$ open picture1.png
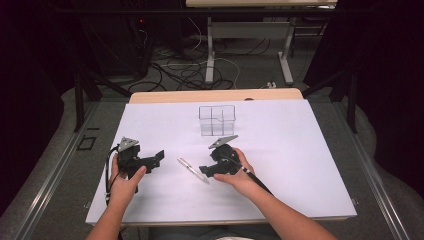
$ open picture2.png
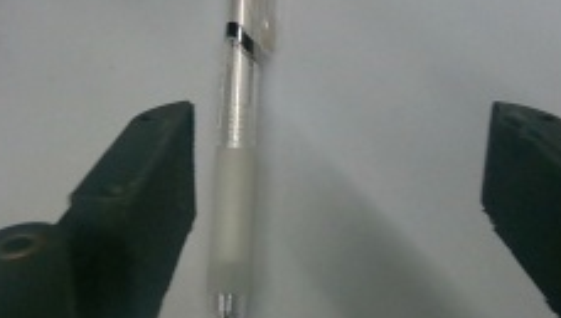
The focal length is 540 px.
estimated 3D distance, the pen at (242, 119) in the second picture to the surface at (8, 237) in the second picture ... 4.1 in
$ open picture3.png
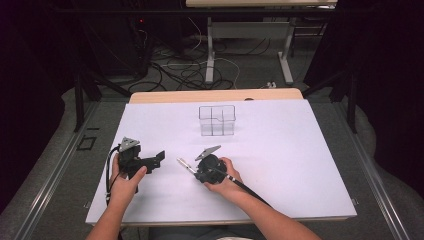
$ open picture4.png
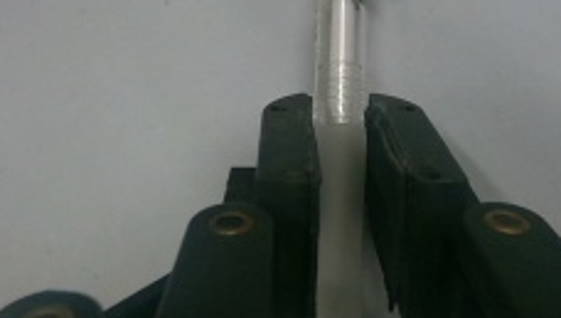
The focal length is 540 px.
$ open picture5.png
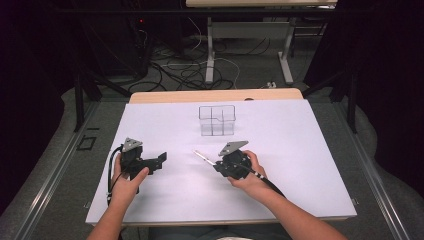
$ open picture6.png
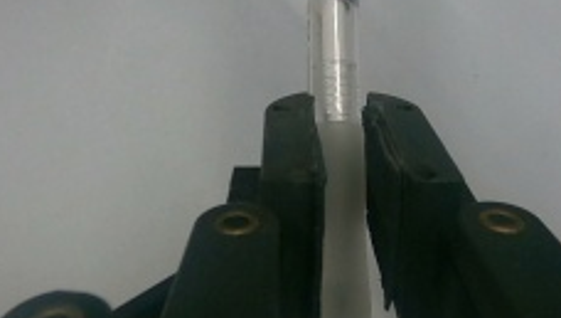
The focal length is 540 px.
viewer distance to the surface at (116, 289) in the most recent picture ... 5.9 in
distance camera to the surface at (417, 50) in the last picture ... 6.9 in
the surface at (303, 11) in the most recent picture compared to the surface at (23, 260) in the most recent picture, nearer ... the surface at (23, 260) in the most recent picture
